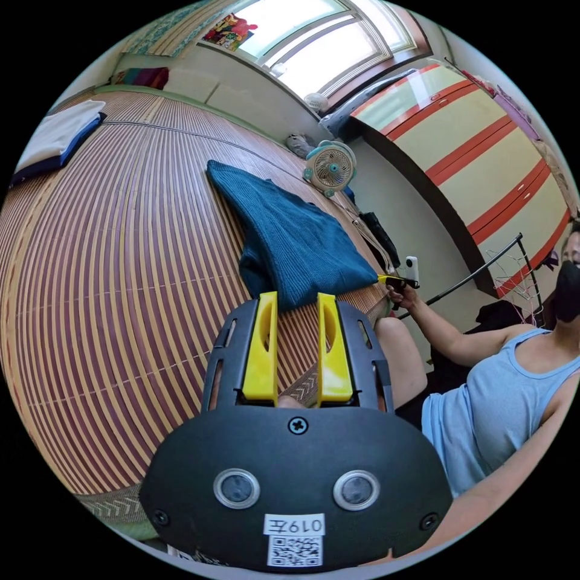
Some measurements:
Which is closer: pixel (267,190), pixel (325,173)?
Pixel (267,190)
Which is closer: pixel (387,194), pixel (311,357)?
Pixel (311,357)
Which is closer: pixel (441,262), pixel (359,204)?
Pixel (441,262)
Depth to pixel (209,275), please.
Approximately 19.3 cm
